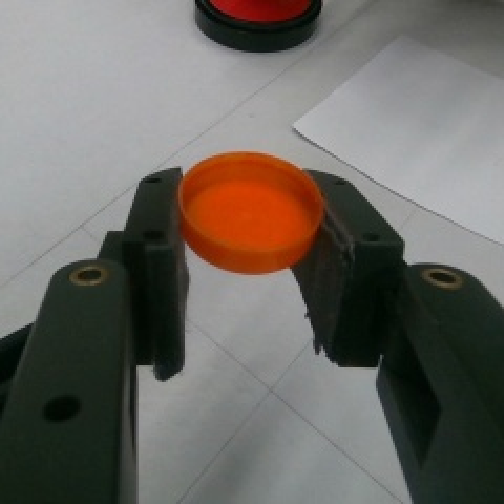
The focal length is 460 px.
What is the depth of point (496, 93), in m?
0.227
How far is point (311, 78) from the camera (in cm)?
22.8
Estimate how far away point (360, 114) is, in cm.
21.4
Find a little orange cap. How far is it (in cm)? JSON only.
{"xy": [250, 223], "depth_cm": 7.9}
